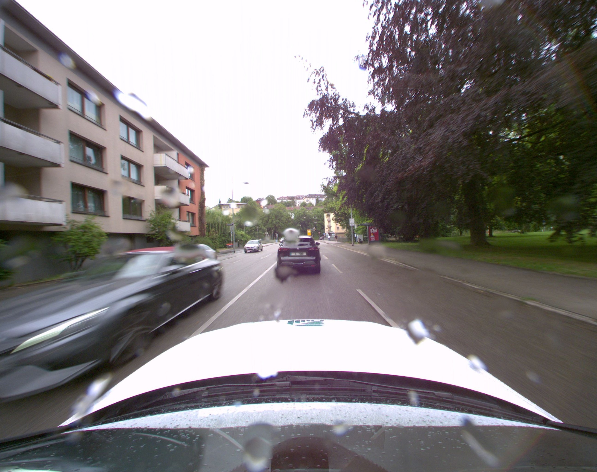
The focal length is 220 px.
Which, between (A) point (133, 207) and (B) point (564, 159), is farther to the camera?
(A) point (133, 207)

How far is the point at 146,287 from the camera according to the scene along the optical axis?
11.2 ft

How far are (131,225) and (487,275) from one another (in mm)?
20684

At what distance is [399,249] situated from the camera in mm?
18363

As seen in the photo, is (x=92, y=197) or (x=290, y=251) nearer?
(x=290, y=251)

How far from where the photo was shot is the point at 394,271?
9.26m

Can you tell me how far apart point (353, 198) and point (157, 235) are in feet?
51.7

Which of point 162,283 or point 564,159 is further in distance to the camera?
point 564,159

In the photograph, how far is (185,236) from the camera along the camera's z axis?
20.4 metres

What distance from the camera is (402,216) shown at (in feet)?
72.8

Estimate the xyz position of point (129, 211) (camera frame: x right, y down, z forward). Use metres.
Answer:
(-12.84, -1.69, 16.54)

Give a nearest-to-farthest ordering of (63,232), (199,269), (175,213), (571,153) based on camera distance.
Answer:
1. (199,269)
2. (571,153)
3. (63,232)
4. (175,213)

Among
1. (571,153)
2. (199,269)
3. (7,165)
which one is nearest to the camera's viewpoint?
(199,269)

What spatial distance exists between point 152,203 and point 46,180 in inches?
321

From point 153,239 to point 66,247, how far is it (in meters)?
7.87

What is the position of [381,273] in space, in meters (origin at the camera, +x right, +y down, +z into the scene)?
(3.16, 1.52, 8.91)

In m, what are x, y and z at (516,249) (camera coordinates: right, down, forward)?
(11.74, 0.82, 12.29)

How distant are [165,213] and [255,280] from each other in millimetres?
14225

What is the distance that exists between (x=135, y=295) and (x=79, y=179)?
1427 centimetres

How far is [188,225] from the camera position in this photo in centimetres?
2332

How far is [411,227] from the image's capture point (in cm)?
2034

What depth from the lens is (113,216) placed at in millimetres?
14696

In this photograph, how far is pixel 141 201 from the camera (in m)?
17.8
